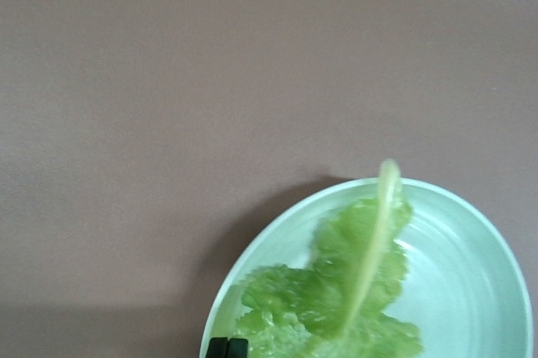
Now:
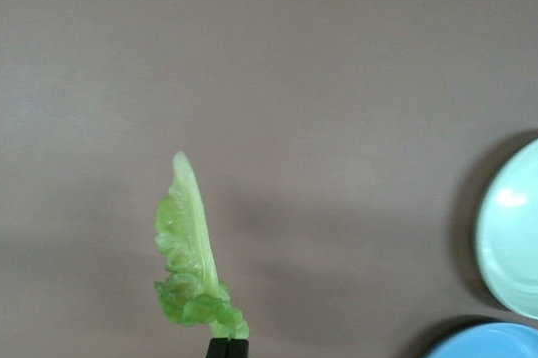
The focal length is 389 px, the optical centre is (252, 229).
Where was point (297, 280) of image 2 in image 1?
out of view
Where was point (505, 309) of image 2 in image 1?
out of view
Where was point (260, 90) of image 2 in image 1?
out of view
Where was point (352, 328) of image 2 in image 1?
out of view
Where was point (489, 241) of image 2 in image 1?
out of view
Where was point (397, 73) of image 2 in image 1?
[16, 68]
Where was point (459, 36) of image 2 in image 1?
[151, 1]
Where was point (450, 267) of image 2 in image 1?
out of view
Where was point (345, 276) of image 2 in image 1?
out of view
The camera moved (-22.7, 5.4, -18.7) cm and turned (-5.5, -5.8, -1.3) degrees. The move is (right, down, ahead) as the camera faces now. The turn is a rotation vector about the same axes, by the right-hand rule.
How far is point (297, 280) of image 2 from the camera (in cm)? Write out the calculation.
Match in image 1: out of view, so can't triangulate
Depth: about 38.8 cm
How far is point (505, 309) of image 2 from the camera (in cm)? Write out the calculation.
Match in image 1: out of view, so can't triangulate
Depth: about 42.5 cm
